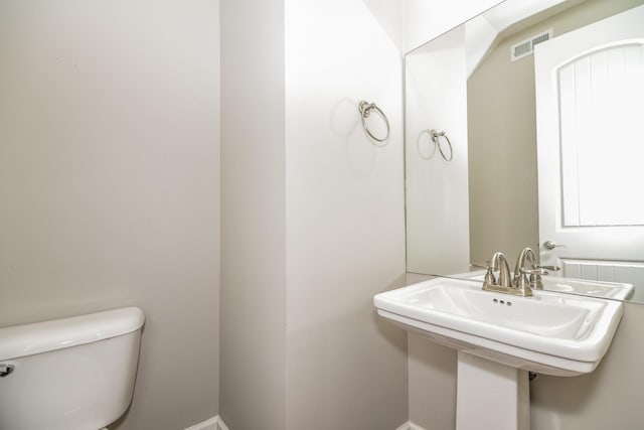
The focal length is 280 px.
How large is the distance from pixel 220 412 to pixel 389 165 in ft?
4.78

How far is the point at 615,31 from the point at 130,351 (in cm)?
191

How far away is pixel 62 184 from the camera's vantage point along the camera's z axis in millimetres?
1076

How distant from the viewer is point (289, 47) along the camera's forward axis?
0.97 metres

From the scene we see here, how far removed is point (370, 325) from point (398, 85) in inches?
44.1

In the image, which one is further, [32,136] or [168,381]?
[168,381]

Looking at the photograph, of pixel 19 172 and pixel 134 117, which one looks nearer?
pixel 19 172

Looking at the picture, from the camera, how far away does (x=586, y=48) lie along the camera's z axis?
922mm

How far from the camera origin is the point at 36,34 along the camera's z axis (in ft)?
3.42

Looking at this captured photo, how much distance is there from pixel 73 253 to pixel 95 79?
2.28 feet

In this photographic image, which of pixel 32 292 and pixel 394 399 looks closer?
pixel 32 292

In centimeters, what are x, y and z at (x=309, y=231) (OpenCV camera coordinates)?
(-4, 6, 101)

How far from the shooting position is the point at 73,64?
110 cm

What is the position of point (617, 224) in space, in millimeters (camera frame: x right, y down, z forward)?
(897, 27, 862)

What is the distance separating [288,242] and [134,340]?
694 millimetres

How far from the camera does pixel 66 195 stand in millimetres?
1083

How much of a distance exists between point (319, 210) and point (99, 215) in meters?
0.89

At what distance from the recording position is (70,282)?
1082 millimetres

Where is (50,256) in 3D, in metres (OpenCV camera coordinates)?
(-1.00, 0.15, 1.05)

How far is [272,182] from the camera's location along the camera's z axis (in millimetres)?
1029

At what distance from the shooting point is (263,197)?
1.09m
